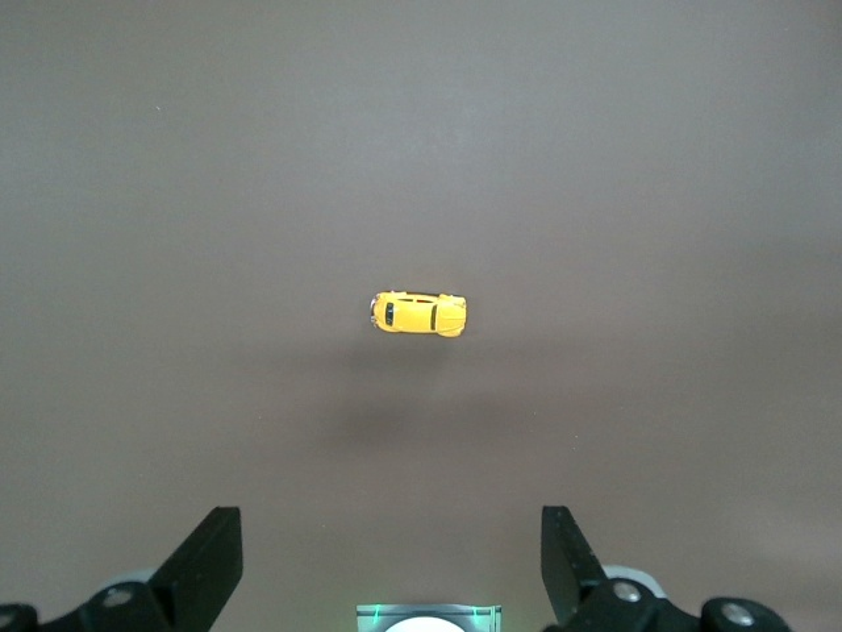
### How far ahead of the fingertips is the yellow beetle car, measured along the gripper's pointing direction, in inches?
16 inches

